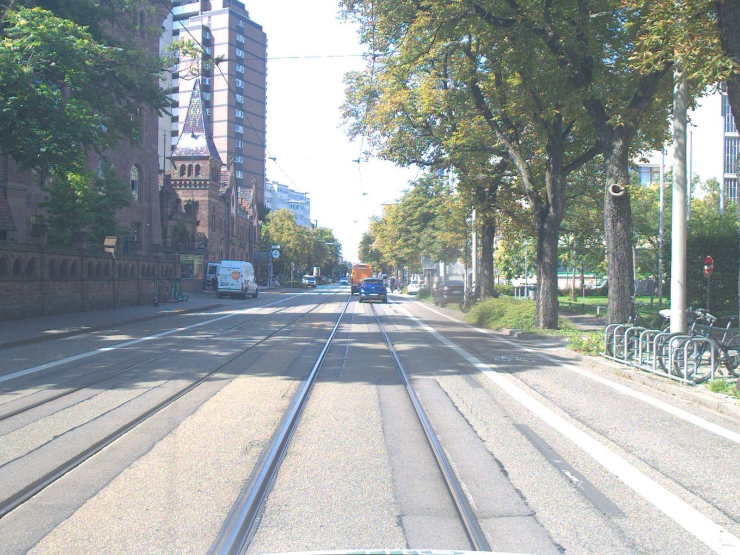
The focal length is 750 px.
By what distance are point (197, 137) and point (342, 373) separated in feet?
207

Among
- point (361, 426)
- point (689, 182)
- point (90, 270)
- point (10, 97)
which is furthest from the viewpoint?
point (90, 270)

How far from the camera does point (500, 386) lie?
10743mm

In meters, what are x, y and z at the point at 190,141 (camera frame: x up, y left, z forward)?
(12.34, 17.13, 71.00)

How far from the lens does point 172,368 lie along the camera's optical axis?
12034 mm

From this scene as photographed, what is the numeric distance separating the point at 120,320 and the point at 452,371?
51.6 ft

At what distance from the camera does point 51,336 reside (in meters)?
18.7

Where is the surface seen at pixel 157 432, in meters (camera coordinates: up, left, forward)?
(-1.41, 2.03, 7.13)

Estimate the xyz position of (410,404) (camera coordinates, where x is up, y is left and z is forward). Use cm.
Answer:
(-148, -49, 911)

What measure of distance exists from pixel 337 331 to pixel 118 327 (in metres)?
7.08

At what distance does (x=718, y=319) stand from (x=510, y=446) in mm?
6289

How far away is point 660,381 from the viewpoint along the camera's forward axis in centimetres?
1175

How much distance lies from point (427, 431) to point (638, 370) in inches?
268

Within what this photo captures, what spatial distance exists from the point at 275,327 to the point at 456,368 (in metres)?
10.7

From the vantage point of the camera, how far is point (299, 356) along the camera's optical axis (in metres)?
14.3

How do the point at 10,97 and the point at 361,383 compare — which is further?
the point at 10,97

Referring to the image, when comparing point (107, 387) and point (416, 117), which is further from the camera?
point (416, 117)

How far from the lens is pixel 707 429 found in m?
8.02

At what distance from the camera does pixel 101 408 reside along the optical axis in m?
8.39

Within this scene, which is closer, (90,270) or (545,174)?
(545,174)

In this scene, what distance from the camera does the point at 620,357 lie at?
1460cm

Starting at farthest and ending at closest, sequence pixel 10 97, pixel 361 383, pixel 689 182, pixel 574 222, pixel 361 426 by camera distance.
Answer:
1. pixel 574 222
2. pixel 10 97
3. pixel 689 182
4. pixel 361 383
5. pixel 361 426

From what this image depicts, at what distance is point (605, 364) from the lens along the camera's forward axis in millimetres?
14401
